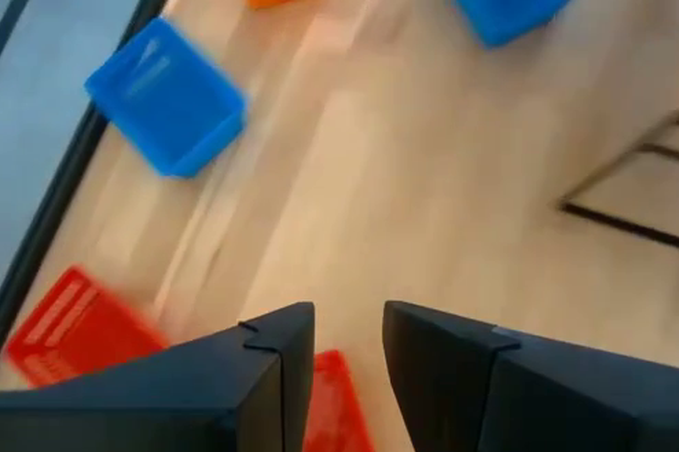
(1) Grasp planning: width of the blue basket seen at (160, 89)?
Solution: 11.4 cm
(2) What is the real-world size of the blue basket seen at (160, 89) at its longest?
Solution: 16.0 cm
